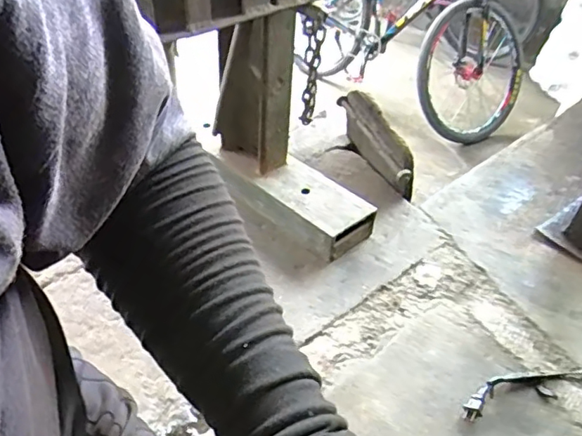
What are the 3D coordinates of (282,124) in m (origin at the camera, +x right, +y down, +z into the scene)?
(-0.016, -0.181, 1.108)

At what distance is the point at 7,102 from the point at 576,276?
105.3 cm

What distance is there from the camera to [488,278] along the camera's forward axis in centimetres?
101.1

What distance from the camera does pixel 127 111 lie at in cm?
21.5

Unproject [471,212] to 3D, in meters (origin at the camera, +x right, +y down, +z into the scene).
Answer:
(0.376, -0.010, 1.165)

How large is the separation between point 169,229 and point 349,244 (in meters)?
0.765

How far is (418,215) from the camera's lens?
1.141 meters

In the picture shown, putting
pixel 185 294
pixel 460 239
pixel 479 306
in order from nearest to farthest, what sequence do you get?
pixel 185 294, pixel 479 306, pixel 460 239

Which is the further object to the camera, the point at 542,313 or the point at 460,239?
the point at 460,239

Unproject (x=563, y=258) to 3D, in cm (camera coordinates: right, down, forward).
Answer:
(51.1, 7.8, 104.7)

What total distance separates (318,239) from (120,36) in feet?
2.713

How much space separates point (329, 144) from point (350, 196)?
329mm

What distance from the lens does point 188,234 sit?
27.5cm

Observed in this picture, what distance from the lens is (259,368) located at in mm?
245

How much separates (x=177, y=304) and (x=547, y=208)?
1089 millimetres

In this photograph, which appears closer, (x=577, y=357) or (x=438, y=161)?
(x=577, y=357)

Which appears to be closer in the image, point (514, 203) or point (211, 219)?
point (211, 219)

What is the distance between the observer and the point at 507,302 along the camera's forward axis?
960mm

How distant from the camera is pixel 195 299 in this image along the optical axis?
0.262m

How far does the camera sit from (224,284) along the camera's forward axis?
0.884 feet

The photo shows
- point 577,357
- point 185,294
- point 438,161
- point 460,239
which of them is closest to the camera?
point 185,294

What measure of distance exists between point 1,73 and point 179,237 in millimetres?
150

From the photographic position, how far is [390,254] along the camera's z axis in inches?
41.51
